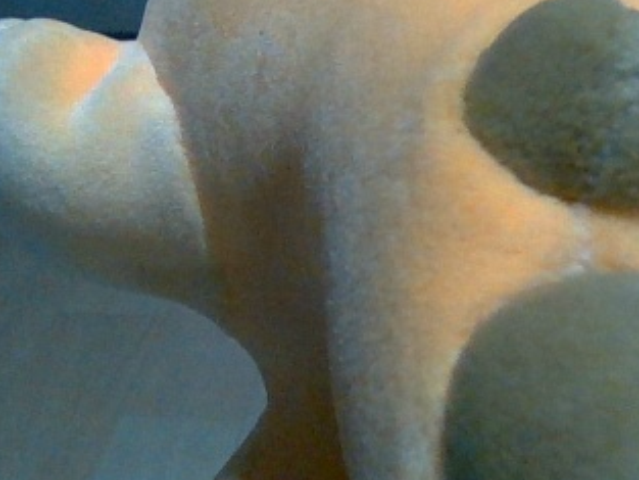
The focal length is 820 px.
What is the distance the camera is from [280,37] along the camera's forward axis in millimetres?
95

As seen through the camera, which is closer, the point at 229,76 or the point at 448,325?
the point at 448,325

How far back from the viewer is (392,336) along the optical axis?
64 mm

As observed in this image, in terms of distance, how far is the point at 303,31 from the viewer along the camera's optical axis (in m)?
0.09

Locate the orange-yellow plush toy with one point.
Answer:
(431, 105)

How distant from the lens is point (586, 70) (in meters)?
0.06

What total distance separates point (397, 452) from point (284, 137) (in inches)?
1.60

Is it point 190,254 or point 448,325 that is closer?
point 448,325

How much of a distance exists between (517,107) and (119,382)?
87.5 centimetres

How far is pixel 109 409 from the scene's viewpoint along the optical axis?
861mm

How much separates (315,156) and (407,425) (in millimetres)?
31

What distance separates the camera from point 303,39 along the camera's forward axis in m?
0.09

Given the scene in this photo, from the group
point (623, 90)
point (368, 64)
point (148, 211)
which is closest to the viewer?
point (623, 90)

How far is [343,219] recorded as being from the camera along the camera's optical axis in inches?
2.85

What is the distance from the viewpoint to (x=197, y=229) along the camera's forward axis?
0.12 meters

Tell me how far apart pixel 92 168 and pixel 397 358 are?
66 mm

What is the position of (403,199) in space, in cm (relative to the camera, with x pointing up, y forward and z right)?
(0.3, 6.6, 0.7)

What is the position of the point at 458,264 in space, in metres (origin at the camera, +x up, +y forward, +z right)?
(-0.002, 0.061, 0.011)
